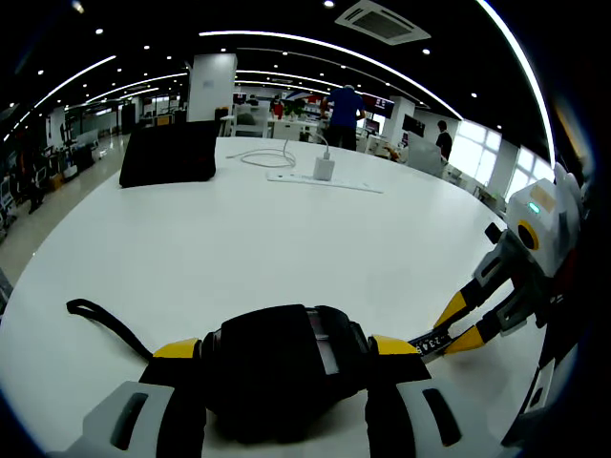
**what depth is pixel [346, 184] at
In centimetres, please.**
46.5 cm

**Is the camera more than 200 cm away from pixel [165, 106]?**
Yes

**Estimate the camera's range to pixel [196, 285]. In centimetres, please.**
17.6 cm

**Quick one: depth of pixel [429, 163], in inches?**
49.5 in

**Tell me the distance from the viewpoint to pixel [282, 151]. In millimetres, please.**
680 mm

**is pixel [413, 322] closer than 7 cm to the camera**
No

